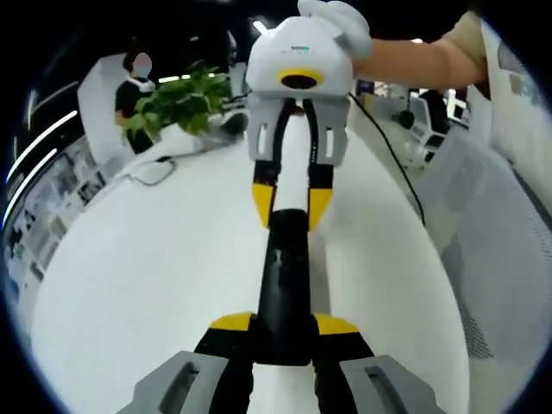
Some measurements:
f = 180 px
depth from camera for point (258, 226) 26.1 cm
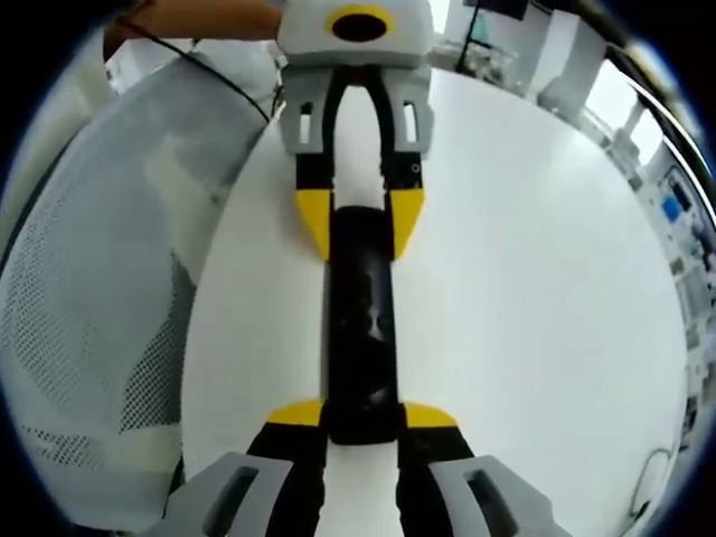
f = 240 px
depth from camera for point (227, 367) 12.7 cm
